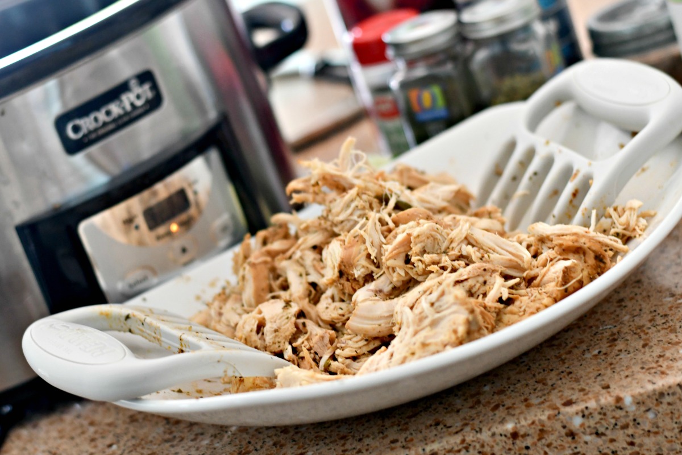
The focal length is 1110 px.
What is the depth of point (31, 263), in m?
0.62
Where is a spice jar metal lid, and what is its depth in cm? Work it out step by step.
Position in the image: (422, 34)
Opposite edges: (386, 47), (456, 23)
Size in the image = √((456 − 386)² + (47 − 23)²) = 74 px
Real size ≈ 4.8 cm
Distance = focal length × real size / size in the image = 1110 × 4.8 / 74 = 72.0 cm
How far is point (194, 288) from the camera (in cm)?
64.4
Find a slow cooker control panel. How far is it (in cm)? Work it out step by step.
Position in the image: (163, 228)
Opposite edges: (94, 269), (231, 186)
Size in the image = √((231 − 94)² + (269 − 186)²) = 160 px
Real size ≈ 9.5 cm
Distance = focal length × real size / size in the image = 1110 × 9.5 / 160 = 65.9 cm
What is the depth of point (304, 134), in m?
0.95
